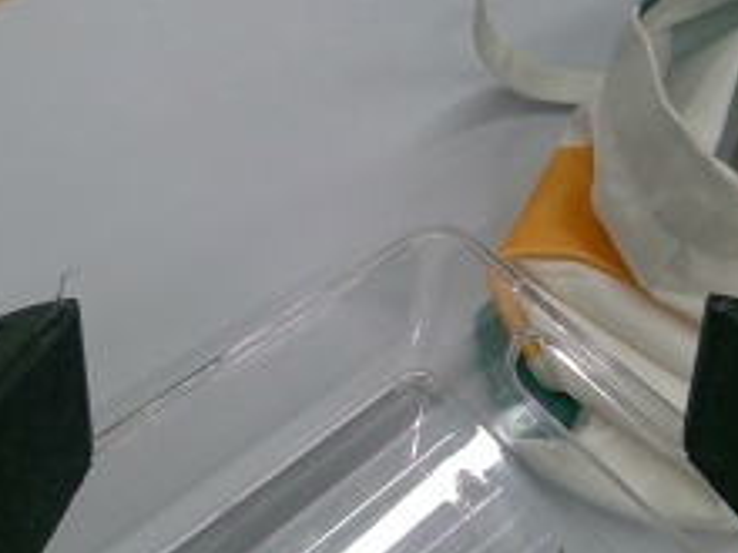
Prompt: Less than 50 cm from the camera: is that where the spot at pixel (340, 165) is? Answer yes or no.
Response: yes

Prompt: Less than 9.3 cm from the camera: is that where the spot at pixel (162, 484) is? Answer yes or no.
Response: no

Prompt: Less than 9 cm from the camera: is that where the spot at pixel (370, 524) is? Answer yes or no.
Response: no

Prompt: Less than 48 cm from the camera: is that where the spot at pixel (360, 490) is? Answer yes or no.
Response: yes

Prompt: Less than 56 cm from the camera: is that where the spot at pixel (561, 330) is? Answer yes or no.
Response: yes

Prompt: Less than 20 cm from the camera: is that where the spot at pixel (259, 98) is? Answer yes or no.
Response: no

